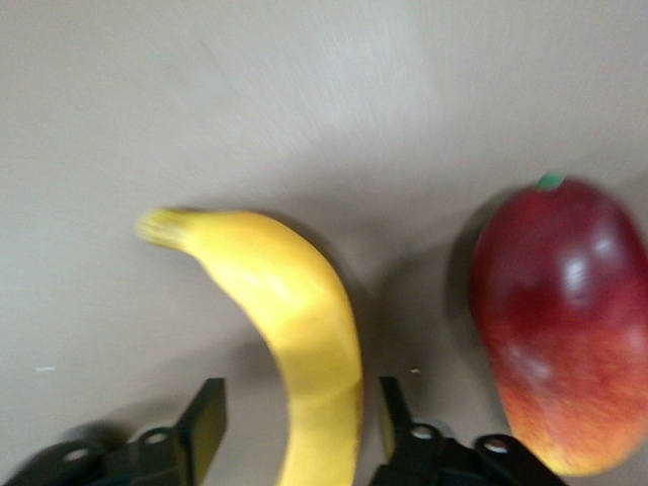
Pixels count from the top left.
Tell me the distance from the viewpoint to the mango. [cm]
If it isn't there, say "None". Answer: 12.7cm.
Can you measure the surface at x=321, y=115 to the banana at x=294, y=314 (cm)? If it isn't there, say "None". Answer: 8.4cm.
